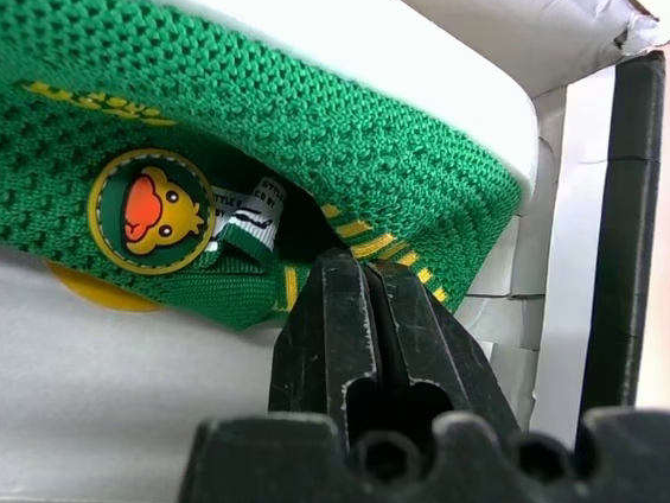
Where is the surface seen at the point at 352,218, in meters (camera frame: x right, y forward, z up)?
(0.004, 0.095, 0.007)

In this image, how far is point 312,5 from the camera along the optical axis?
0.262 ft

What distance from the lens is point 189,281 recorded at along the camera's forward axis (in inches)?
4.26

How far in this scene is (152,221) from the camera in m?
0.098

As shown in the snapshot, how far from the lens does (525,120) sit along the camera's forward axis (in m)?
0.120

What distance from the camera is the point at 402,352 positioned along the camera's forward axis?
0.065m

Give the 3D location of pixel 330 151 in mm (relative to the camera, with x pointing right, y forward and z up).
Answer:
(-1, 84, 18)

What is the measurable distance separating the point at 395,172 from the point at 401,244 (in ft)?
0.060

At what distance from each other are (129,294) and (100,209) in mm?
27

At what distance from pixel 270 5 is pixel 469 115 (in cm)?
4.8

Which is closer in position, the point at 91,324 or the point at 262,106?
the point at 262,106

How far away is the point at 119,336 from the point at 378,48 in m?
0.086

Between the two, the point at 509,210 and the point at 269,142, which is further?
the point at 509,210

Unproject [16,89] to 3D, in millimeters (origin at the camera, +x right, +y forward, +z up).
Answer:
(-54, 77, 27)

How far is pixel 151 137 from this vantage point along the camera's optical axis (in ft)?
0.311

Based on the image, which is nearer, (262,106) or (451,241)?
(262,106)

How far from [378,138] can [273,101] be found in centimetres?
2.1

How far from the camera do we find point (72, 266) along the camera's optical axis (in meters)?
0.097

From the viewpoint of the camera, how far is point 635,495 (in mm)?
50

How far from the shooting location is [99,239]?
0.094m

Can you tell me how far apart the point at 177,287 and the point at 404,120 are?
0.063m
